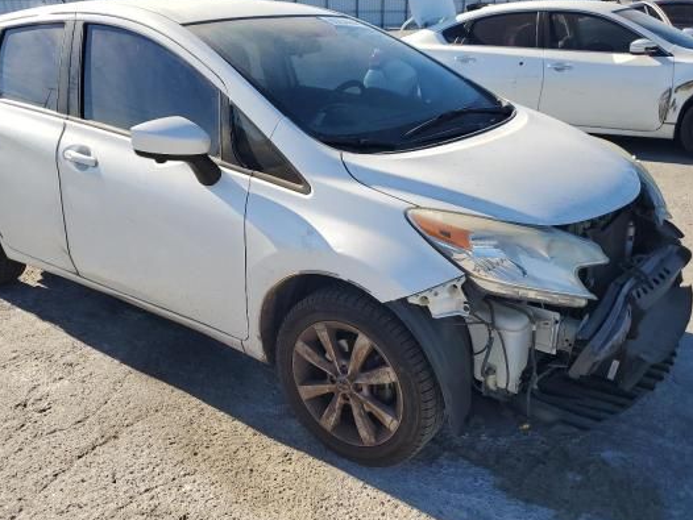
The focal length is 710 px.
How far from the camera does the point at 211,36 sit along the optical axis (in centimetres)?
313

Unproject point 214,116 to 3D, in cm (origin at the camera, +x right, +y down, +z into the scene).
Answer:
(-56, -60, 297)

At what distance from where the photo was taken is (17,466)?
286 cm

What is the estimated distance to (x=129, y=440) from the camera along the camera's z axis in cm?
302

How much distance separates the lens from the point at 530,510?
8.62 feet

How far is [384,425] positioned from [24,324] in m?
2.42

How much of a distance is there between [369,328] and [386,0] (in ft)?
109

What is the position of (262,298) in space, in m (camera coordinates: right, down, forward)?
(-0.34, 0.15, 2.86)

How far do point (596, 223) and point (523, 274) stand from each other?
548 mm

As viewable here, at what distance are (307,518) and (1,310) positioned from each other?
104 inches

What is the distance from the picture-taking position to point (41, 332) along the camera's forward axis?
3979 mm

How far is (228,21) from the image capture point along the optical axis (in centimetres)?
335

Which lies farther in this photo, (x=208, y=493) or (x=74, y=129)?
(x=74, y=129)

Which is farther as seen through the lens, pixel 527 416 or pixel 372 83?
pixel 372 83

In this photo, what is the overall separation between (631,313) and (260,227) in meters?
1.43

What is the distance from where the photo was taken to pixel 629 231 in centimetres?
310

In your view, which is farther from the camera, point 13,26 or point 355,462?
point 13,26

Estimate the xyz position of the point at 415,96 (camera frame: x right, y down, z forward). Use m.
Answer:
(0.33, -0.78, 3.43)

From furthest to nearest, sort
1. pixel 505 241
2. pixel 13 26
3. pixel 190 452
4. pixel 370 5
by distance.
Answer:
pixel 370 5
pixel 13 26
pixel 190 452
pixel 505 241

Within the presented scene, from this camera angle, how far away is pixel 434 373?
2541mm

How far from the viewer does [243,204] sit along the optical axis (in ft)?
9.28

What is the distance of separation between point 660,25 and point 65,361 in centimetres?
702

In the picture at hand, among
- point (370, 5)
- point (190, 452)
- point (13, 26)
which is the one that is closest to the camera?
point (190, 452)
